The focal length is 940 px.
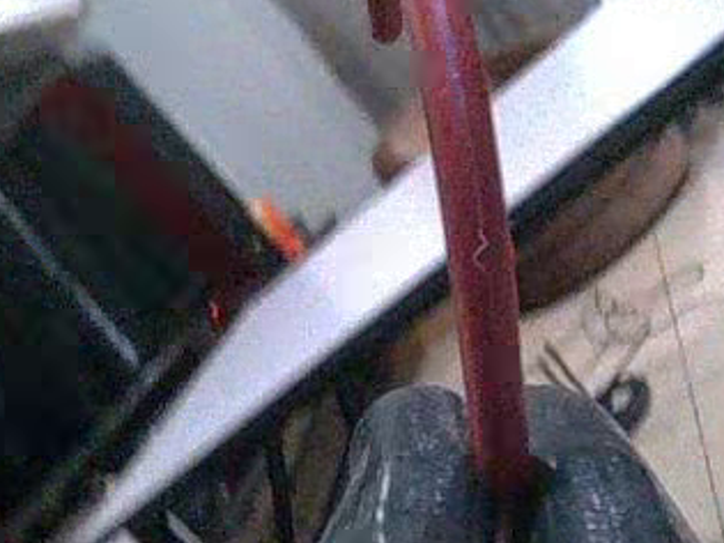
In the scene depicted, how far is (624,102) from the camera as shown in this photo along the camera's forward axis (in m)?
0.730

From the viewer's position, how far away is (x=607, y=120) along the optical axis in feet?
2.357

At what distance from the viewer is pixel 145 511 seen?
0.855 meters

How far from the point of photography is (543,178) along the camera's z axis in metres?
0.731

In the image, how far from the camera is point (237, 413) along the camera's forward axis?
0.846m

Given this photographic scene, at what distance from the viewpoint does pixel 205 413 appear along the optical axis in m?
0.953

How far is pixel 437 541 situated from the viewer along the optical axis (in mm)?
64
